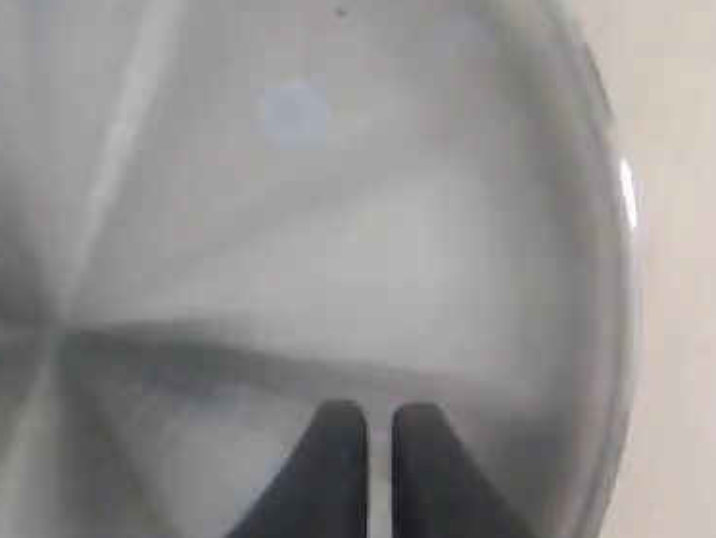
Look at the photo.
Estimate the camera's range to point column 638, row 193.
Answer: 202 mm
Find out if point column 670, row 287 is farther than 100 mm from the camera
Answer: Yes
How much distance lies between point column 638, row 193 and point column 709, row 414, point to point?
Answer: 53 mm
